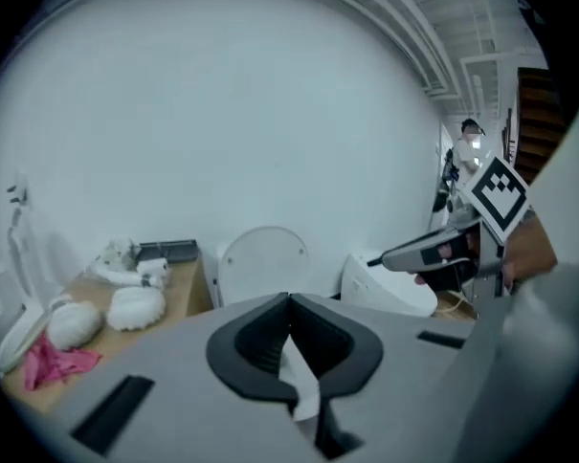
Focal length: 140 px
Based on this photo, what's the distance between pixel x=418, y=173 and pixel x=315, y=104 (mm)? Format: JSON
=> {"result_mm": 1548}
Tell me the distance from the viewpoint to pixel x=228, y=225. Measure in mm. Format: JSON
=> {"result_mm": 645}
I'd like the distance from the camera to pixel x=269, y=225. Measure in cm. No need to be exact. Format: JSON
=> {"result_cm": 73}
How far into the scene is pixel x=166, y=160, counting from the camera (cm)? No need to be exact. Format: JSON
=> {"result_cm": 45}
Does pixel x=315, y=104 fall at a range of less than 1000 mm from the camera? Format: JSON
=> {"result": true}
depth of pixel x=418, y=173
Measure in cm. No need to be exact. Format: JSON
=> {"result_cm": 130}
